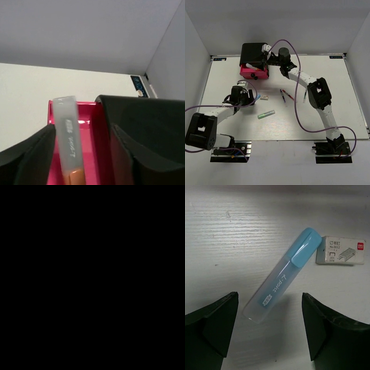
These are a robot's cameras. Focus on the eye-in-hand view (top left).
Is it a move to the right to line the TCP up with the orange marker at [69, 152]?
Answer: no
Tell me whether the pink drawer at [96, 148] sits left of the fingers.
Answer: no
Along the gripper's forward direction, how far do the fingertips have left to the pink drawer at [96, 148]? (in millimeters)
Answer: Estimated 31mm.
